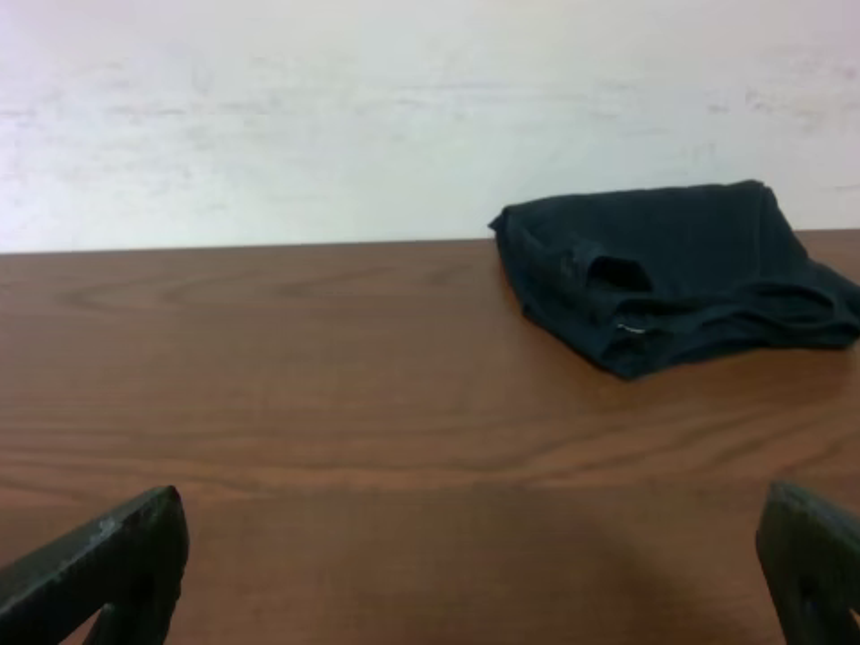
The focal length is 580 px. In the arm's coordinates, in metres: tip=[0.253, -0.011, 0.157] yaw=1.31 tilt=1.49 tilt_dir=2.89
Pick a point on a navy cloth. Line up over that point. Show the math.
Navy cloth: at (665, 276)
Spot straight below the gripper: below the picture
Error right in the picture: about 0.149 m
Error up in the picture: about 0.361 m
Picture right, in the arm's axes = (cos(yaw), sin(yaw)) = (cos(1.31), sin(1.31)) = (0.258, 0.966)
Picture up, in the arm's axes = (-sin(yaw), cos(yaw)) = (-0.966, 0.258)
Move = error right * picture right + error up * picture up = 0.149 * (0.258, 0.966) + 0.361 * (-0.966, 0.258) = (-0.310, 0.237) m
Target = tip + move = (0.253, -0.011) + (-0.310, 0.237) = (-0.057, 0.226) m
Length of the move = sqrt((-0.310)^2 + 0.237^2) = 0.390 m
Lined up before moving (within 0.02 m)? 0.390 >= 0.02, so no
